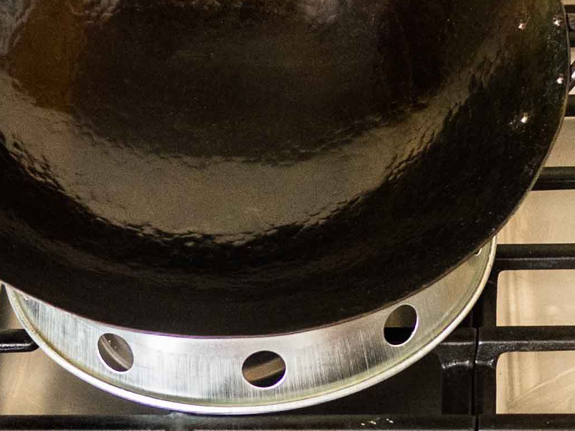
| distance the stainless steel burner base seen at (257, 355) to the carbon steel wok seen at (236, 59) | 17.0 centimeters |
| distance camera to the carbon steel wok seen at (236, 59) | 117.7 centimeters |
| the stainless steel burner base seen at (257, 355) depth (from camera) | 109.1 centimeters |
